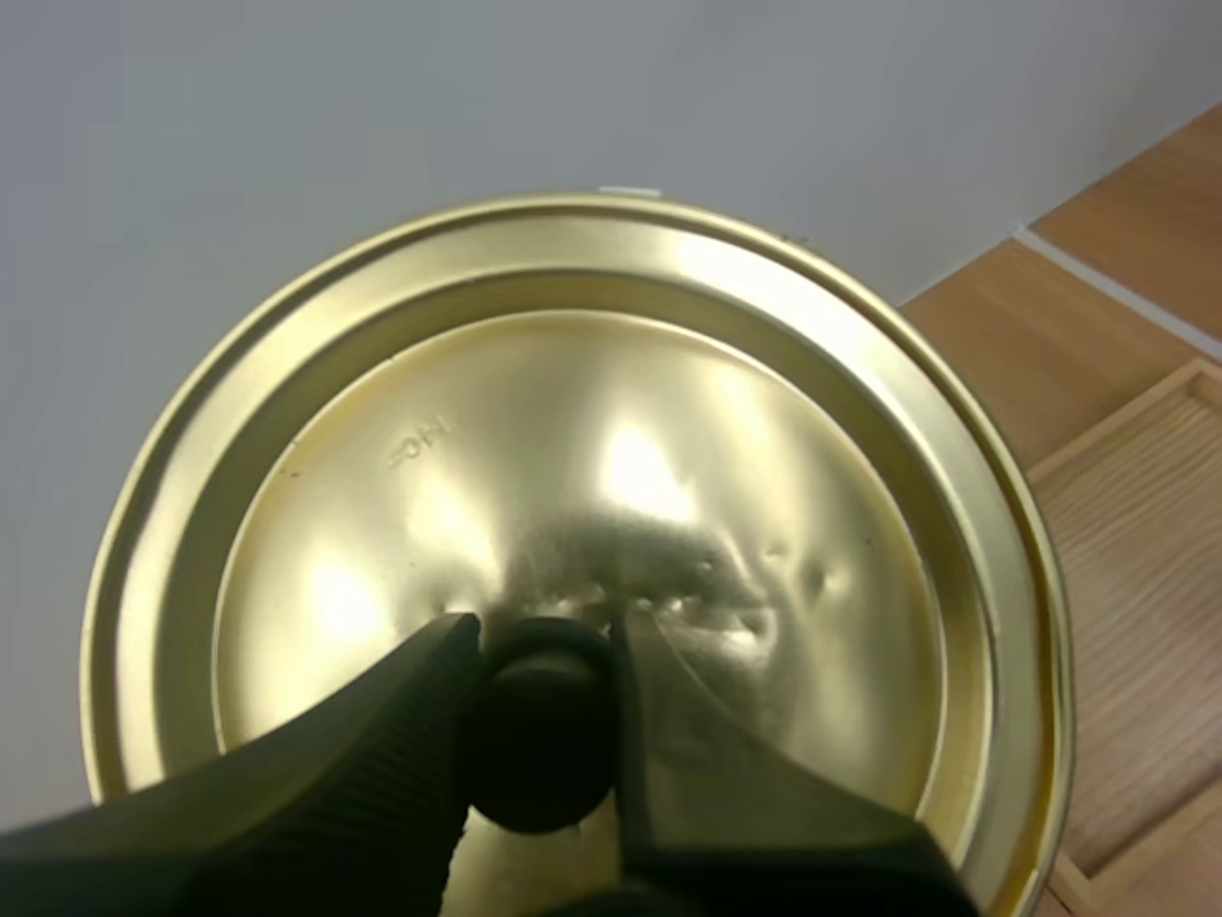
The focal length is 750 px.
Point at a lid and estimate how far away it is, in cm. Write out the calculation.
Position in the image: (569, 405)
Edges: (136, 468), (1059, 585)
Apparent span = sqrt((1059 - 136)^2 + (585 - 468)^2) = 930 px
True span ≈ 16.3 cm
Distance = focal length * true span / apparent span = 750 * 16.3 / 930 = 13.1 cm
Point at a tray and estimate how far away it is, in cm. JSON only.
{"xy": [1131, 495], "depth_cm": 39.8}
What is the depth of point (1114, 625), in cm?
36.4
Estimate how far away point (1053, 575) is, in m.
0.122
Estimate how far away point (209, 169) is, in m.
0.232
